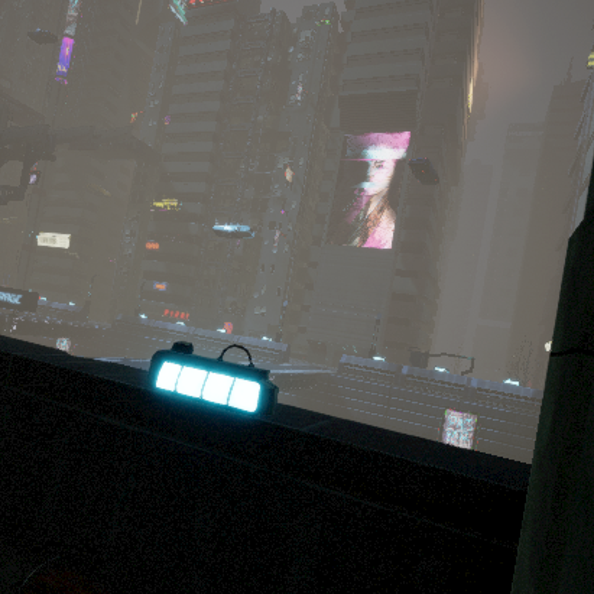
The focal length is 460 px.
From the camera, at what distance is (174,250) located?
66.6m

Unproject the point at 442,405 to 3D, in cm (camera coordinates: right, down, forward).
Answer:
(1287, 977, 4247)

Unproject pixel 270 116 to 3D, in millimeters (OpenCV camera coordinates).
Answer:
(-3989, -25711, 67713)

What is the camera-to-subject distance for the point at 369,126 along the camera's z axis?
6028cm

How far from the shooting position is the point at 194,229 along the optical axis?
216 feet

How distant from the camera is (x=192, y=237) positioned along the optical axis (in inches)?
2606

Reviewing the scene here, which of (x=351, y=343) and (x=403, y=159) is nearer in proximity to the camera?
(x=351, y=343)

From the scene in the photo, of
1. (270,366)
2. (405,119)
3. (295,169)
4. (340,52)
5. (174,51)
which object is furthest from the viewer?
(174,51)

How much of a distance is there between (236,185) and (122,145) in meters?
18.0

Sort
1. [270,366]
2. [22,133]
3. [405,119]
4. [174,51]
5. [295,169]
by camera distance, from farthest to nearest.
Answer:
1. [174,51]
2. [295,169]
3. [405,119]
4. [22,133]
5. [270,366]

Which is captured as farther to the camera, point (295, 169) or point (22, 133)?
point (295, 169)

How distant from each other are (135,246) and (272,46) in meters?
36.0

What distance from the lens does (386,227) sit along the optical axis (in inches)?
3074

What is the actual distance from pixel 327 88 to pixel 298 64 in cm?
740

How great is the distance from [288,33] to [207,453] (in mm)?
78970

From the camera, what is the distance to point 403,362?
5793cm

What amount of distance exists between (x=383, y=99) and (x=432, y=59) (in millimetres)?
10729

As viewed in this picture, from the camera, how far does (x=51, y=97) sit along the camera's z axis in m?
70.4

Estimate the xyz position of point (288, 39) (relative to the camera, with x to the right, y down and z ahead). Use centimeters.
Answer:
(-163, -3840, 7193)

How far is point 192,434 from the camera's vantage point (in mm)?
4176

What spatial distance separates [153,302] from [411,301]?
118 feet

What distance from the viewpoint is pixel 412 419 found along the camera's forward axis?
4312 cm

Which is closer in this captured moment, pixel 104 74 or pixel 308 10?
pixel 308 10
